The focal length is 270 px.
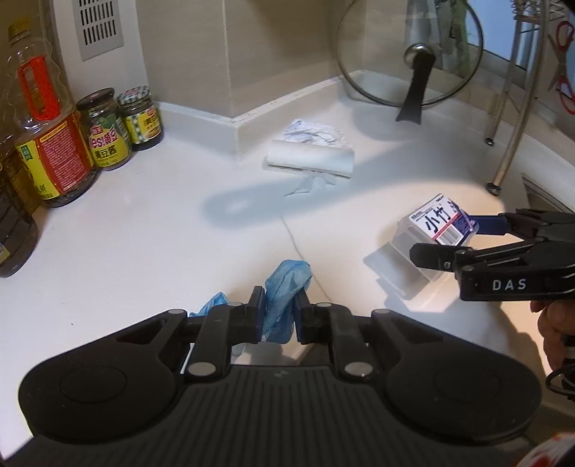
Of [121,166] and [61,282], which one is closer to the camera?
[61,282]

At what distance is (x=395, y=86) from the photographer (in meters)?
0.56

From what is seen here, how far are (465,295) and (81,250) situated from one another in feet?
1.20

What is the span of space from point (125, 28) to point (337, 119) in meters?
0.43

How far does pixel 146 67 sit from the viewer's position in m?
0.38

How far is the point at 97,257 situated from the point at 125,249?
3.7 cm

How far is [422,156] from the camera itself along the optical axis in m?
0.39

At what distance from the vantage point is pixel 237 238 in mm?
266

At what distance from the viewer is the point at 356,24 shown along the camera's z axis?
470 mm

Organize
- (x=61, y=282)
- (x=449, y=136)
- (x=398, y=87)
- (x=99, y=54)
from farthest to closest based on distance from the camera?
1. (x=398, y=87)
2. (x=449, y=136)
3. (x=99, y=54)
4. (x=61, y=282)

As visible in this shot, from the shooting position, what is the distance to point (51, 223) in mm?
283

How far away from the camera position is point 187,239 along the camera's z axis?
0.872ft

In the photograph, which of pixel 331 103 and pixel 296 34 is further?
pixel 331 103

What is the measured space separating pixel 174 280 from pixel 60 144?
0.855ft

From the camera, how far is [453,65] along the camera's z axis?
474mm

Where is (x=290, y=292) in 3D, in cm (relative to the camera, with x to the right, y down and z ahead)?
(0.5, 3.6, 14.3)

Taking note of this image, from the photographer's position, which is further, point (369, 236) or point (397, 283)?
point (369, 236)

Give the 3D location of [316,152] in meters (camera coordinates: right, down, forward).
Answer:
(0.046, -0.095, 0.329)

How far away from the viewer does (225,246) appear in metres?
0.26

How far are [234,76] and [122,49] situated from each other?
0.797 feet

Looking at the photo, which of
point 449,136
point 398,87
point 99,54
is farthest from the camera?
point 398,87

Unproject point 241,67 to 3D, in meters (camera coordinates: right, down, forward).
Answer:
(-0.050, -0.204, 0.298)

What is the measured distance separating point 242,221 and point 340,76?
1.424 feet
